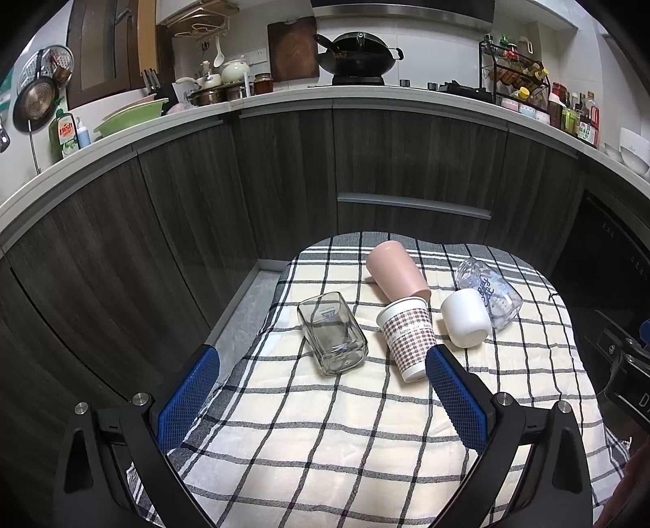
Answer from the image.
Prompt: Can you tell if the checked cloth located at x=325, y=438 is closer to the camera than the white cup located at x=465, y=317?
Response: yes

Prompt: Distance, the checked cloth located at x=325, y=438 to the pink cup located at x=396, y=269? [centimetres] Leave out the unit.
Response: 25.7

Prompt: The white counter located at x=365, y=95 or the houndstooth paper cup located at x=406, y=339: which one is farther away from the camera?
Response: white counter

Prompt: What depth would a depth sensor at the camera report for the pink cup located at x=396, y=269? [centimetres] Leave out the unit.
Response: 36.9

Prompt: Where along the depth axis is the point at x=507, y=213, counting from the camera? [centimetres] Leave out the unit.
Response: 73.4

Prompt: How far does the point at x=347, y=387 lie from the point of view of this shot? [centimetres] Leave out the unit.
Response: 29.1

Prompt: the point at x=362, y=410 or the point at x=256, y=457 nearer to camera
Response: point at x=256, y=457

